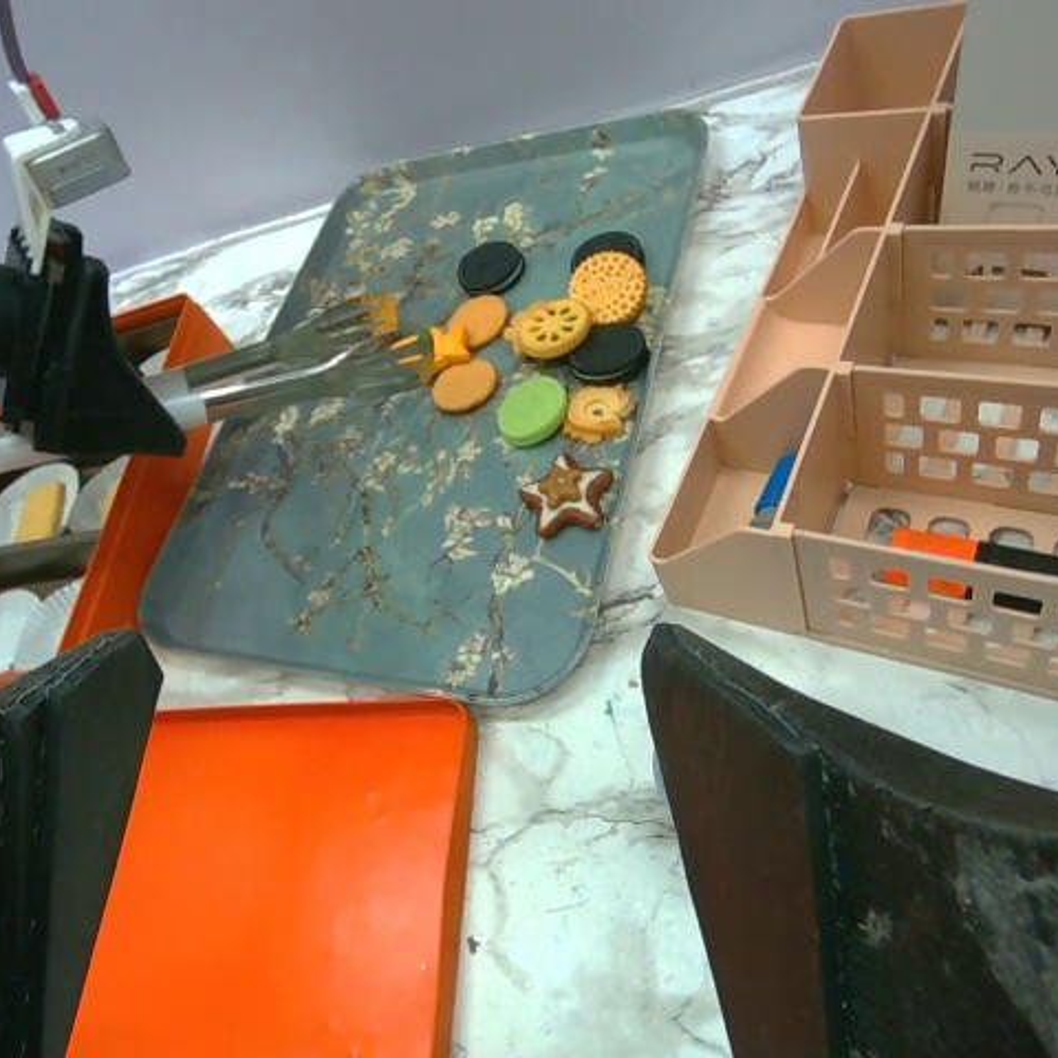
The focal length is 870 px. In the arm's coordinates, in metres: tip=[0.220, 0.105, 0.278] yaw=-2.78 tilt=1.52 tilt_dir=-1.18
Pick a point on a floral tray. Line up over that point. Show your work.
Floral tray: at (373, 552)
Where the gripper would land: (689, 943)
Offset right in the picture ≈ -0.142 m
Offset up in the picture ≈ 0.227 m
Picture right, in the arm's axes = (cos(yaw), sin(yaw)) = (cos(-2.78), sin(-2.78)) = (-0.935, -0.354)
Picture up, in the arm's axes = (-sin(yaw), cos(yaw)) = (0.354, -0.935)
Move = offset right * picture right + offset up * picture up = -0.142 * (-0.935, -0.354) + 0.227 * (0.354, -0.935) = (0.213, -0.162) m
Target = tip + move = (0.220, 0.105) + (0.213, -0.162) = (0.433, -0.057) m
Length of the move = sqrt(0.213^2 + (-0.162)^2) = 0.268 m
Lined up before the move (within 0.02 m)? 0.268 >= 0.02, so no
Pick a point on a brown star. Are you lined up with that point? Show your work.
Brown star: at (567, 490)
Where the gripper would land: (689, 943)
Offset right in the picture ≈ -0.018 m
Offset up in the picture ≈ 0.220 m
Picture right, in the arm's axes = (cos(yaw), sin(yaw)) = (cos(-2.78), sin(-2.78)) = (-0.935, -0.354)
Picture up, in the arm's axes = (-sin(yaw), cos(yaw)) = (0.354, -0.935)
Move = offset right * picture right + offset up * picture up = -0.018 * (-0.935, -0.354) + 0.220 * (0.354, -0.935) = (0.095, -0.199) m
Target = tip + move = (0.220, 0.105) + (0.095, -0.199) = (0.315, -0.094) m
Length of the move = sqrt(0.095^2 + (-0.199)^2) = 0.221 m
Lined up (within 0.02 m)? 0.221 >= 0.02, so no
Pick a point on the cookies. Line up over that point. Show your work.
Cookies: at (552, 331)
Where the gripper would land: (689, 943)
Offset right in the picture ≈ -0.012 m
Offset up in the picture ≈ 0.332 m
Picture right, in the arm's axes = (cos(yaw), sin(yaw)) = (cos(-2.78), sin(-2.78)) = (-0.935, -0.354)
Picture up, in the arm's axes = (-sin(yaw), cos(yaw)) = (0.354, -0.935)
Move = offset right * picture right + offset up * picture up = -0.012 * (-0.935, -0.354) + 0.332 * (0.354, -0.935) = (0.129, -0.306) m
Target = tip + move = (0.220, 0.105) + (0.129, -0.306) = (0.349, -0.201) m
Length of the move = sqrt(0.129^2 + (-0.306)^2) = 0.332 m
Lined up before the move (within 0.02 m)? 0.332 >= 0.02, so no
